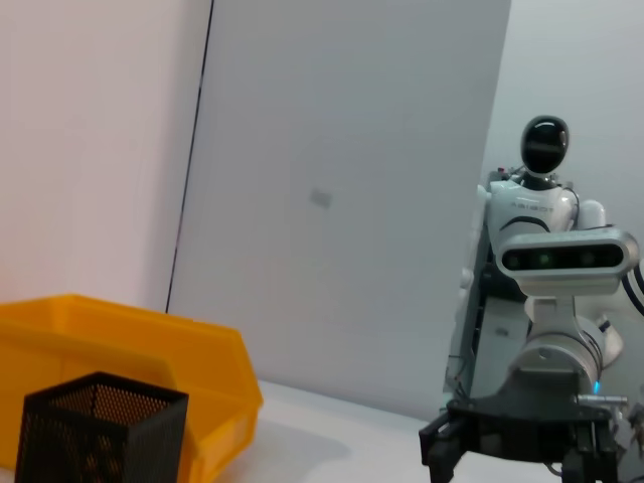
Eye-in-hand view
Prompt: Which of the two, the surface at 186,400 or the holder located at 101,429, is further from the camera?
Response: the surface at 186,400

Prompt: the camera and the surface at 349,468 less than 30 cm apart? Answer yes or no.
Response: no

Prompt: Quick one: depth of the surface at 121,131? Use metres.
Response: 0.747 m

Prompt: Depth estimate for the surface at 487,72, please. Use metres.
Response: 0.806 m

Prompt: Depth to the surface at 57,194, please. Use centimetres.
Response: 66.0 cm

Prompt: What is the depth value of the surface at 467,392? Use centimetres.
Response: 256.0 cm

